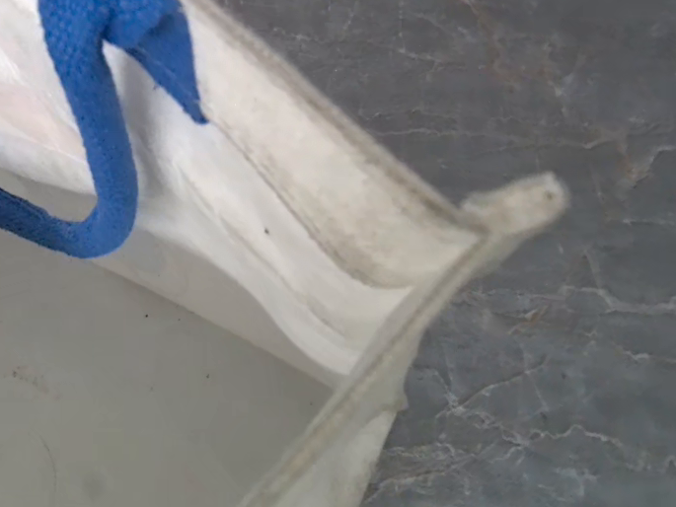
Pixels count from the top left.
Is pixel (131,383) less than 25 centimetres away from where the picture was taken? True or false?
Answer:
false
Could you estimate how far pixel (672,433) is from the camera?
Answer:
approximately 32.9 centimetres
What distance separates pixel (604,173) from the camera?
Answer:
approximately 36.3 centimetres
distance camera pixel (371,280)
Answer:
approximately 11.7 centimetres
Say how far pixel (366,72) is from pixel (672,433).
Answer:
approximately 20.4 centimetres
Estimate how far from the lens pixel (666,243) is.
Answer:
approximately 35.4 centimetres
